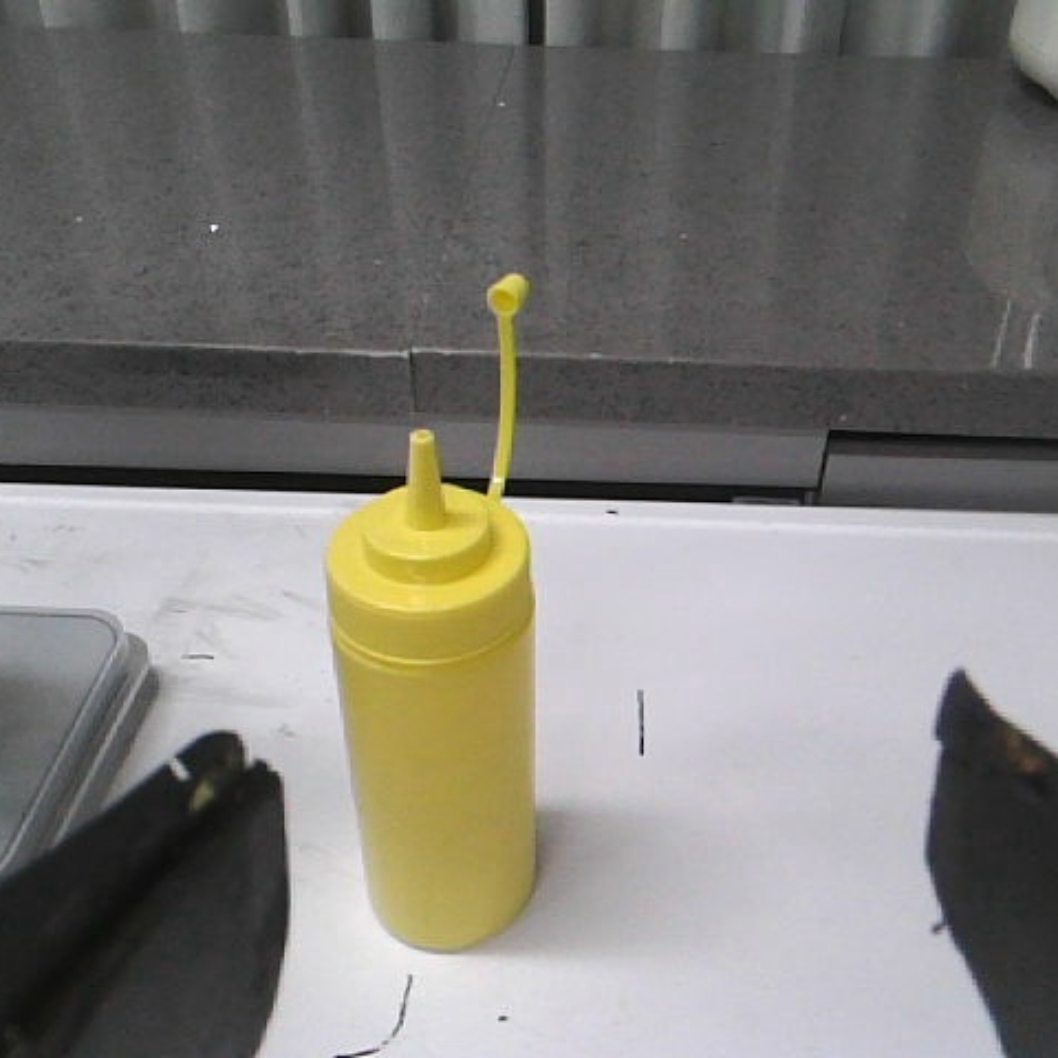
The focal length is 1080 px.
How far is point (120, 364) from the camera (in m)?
0.558
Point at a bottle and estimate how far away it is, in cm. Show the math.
Position in the image: (424, 563)
Opposite edges: (332, 614), (532, 612)
Size in pixels = √((532 - 332)² + (614 - 612)²) = 200 px
True size ≈ 5.8 cm
Depth = focal length · true size / size in pixels = 1080 · 5.8 / 200 = 31.3 cm
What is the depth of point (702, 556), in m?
0.573
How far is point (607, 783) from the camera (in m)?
0.453
